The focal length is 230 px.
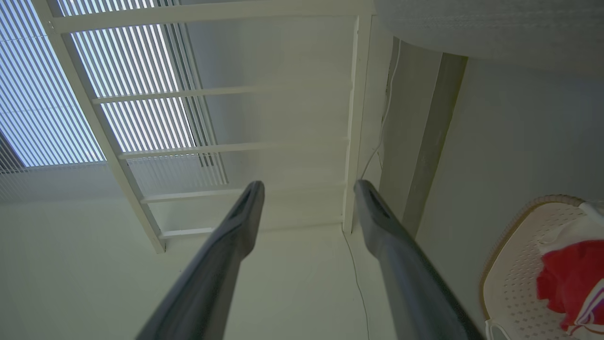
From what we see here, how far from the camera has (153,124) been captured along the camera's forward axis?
0.77m

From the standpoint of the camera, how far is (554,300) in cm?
35.5

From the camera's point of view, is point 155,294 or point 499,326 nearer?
point 499,326

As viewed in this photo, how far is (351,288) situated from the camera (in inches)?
38.01

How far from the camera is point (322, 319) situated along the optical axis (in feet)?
3.04

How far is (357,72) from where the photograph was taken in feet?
2.21

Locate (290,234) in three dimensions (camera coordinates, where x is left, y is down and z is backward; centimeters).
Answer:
(5.1, 28.6, -101.1)

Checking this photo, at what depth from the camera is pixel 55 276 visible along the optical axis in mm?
955

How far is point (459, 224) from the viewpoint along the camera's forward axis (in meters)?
0.63

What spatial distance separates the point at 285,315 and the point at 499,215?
820 millimetres

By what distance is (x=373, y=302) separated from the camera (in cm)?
95.7

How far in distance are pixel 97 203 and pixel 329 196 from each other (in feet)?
3.64

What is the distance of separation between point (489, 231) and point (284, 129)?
0.76 metres

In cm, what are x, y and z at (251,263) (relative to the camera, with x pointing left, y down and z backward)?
(21.3, 39.4, -96.8)

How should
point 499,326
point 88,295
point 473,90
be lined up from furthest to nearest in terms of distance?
point 88,295
point 473,90
point 499,326

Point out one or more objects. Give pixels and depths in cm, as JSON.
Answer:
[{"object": "basket", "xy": [514, 264], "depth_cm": 37.4}]

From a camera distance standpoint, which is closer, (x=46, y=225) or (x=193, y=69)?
(x=193, y=69)

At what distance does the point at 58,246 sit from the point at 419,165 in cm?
156.1
